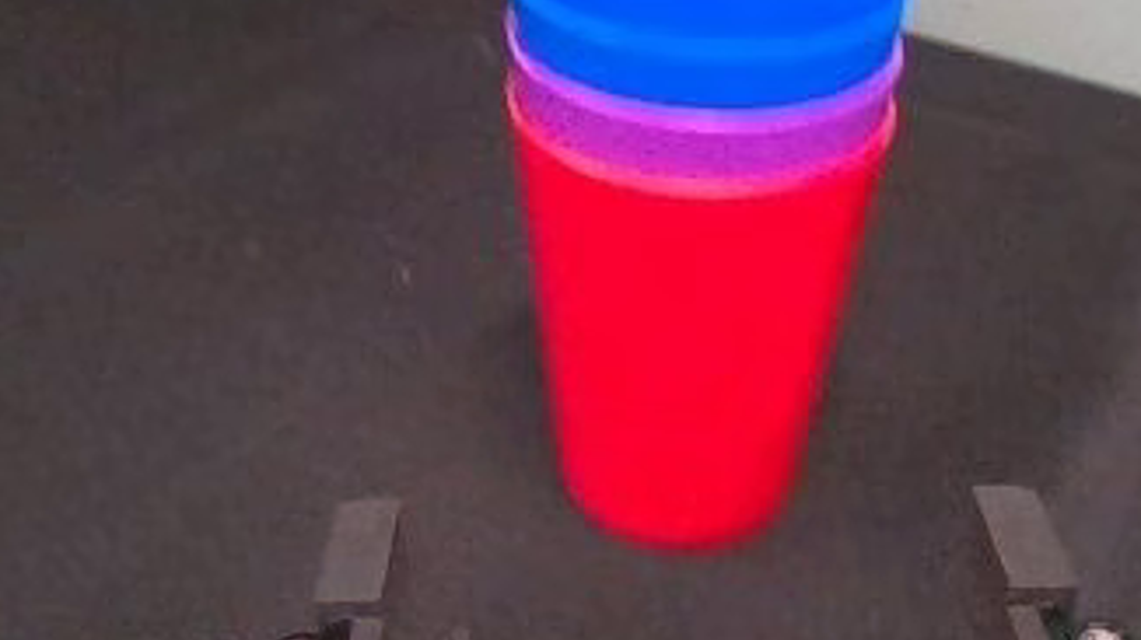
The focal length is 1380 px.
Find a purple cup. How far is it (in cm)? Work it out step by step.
Location: (705, 145)
Opposite edges: (517, 103), (884, 116)
Size in the image = √((884 - 517)² + (116 - 103)²) = 367 px
True size ≈ 5.5 cm
Distance = focal length · true size / size in the image = 1380 · 5.5 / 367 = 20.7 cm
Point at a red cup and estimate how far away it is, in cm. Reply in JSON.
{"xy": [691, 295], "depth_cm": 21.0}
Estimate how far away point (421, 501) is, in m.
0.26
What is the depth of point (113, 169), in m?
0.36
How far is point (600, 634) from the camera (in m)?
0.23
